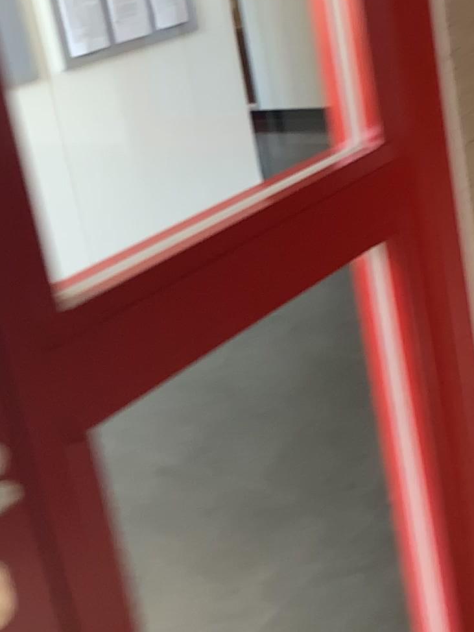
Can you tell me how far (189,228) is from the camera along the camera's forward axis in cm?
81

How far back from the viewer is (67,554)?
2.40 ft

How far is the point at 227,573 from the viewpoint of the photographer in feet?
7.44

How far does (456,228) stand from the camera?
43.3 inches

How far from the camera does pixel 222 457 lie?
273cm

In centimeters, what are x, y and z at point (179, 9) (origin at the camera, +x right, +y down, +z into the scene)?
(-26, -136, 446)

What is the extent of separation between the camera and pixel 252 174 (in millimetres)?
4951

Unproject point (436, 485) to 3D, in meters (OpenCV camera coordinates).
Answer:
(0.22, 0.18, 1.14)

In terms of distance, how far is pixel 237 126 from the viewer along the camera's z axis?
16.1 ft

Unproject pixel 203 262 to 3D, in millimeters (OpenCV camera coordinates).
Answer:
(-26, -42, 800)

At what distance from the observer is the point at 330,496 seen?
8.17 feet

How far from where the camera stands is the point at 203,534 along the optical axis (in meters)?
2.42
